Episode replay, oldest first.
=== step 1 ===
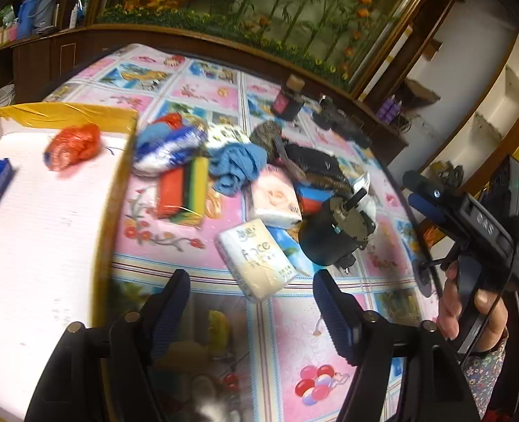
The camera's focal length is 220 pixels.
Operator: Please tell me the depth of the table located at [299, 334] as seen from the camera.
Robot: 171 mm
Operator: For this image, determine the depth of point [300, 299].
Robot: 194 mm
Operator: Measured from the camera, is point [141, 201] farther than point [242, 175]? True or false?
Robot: False
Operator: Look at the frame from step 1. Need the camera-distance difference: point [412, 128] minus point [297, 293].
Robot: 1176 mm
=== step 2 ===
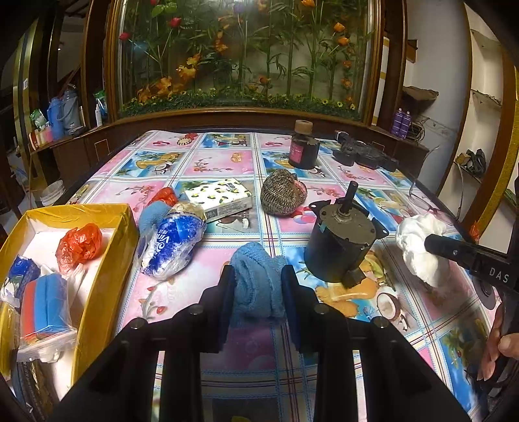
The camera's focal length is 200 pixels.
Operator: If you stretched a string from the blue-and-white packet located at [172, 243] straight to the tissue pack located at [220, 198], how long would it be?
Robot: 86 mm
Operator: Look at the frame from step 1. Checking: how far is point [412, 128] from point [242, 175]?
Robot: 1851 mm
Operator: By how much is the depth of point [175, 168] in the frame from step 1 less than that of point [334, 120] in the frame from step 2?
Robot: 935 mm
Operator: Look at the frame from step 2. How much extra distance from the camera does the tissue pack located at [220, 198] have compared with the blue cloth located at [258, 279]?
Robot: 119 mm
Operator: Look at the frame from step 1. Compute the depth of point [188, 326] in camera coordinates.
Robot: 139 mm
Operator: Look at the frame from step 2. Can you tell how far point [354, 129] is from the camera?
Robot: 1176 mm
